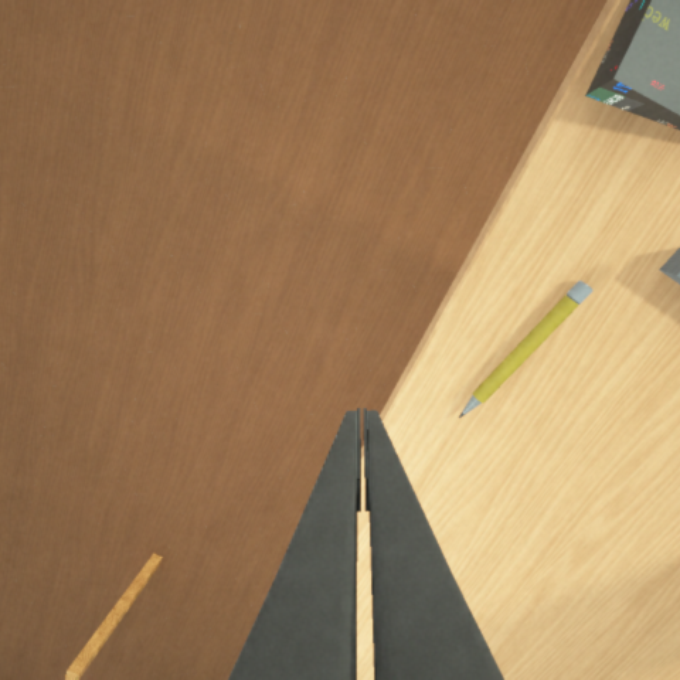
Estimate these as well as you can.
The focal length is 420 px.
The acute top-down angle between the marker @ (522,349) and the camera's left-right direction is 56°.
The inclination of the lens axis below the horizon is 68°.
